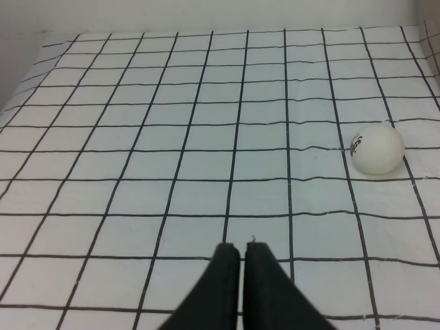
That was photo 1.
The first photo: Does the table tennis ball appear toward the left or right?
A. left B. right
B

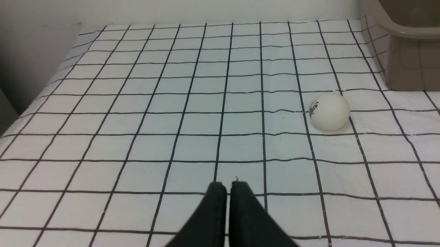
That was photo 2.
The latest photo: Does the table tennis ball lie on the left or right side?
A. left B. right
B

